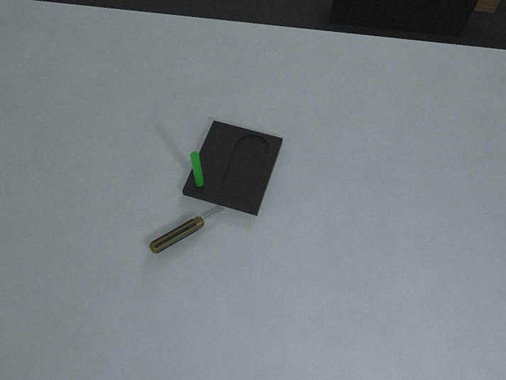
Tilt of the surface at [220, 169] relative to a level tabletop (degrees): 0
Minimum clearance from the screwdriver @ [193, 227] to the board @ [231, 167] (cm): 0.5
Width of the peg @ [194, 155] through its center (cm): 1.0
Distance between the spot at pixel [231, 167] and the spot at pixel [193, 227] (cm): 10.0
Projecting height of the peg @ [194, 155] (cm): 6.5
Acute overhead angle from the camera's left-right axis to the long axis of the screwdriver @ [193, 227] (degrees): 33
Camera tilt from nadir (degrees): 29
